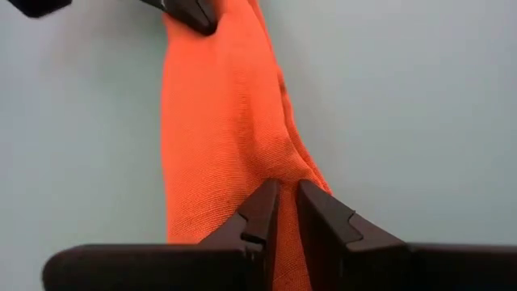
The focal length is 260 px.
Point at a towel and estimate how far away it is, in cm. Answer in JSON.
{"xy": [232, 145], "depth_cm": 11.5}
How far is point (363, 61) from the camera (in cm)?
14.4
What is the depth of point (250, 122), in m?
0.119
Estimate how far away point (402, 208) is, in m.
0.118
